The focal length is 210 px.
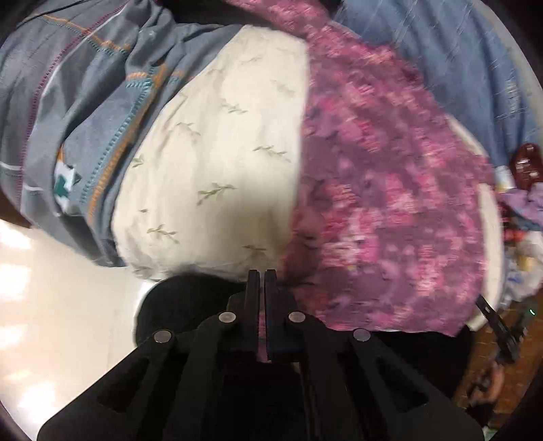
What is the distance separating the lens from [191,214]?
13.8 centimetres

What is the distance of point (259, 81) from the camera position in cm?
16.7

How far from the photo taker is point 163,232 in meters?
0.14

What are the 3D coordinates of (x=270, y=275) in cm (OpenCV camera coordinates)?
(0.3, 2.8, 11.1)

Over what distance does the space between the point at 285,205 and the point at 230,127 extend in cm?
7.5

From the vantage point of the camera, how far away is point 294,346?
0.07 m

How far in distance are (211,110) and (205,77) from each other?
5.1cm

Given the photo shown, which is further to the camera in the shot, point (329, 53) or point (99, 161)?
point (329, 53)

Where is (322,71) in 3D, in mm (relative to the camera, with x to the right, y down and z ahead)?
(65, -172, 184)

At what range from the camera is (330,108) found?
0.17 m

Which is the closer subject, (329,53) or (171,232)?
(171,232)

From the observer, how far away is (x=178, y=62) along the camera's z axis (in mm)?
157

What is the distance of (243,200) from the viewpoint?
14.4 cm

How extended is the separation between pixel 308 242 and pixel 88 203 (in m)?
0.19

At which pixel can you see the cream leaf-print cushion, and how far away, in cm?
(217, 162), 14.5 cm

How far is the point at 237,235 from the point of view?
0.14 m

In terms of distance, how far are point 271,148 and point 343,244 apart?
9.0 centimetres
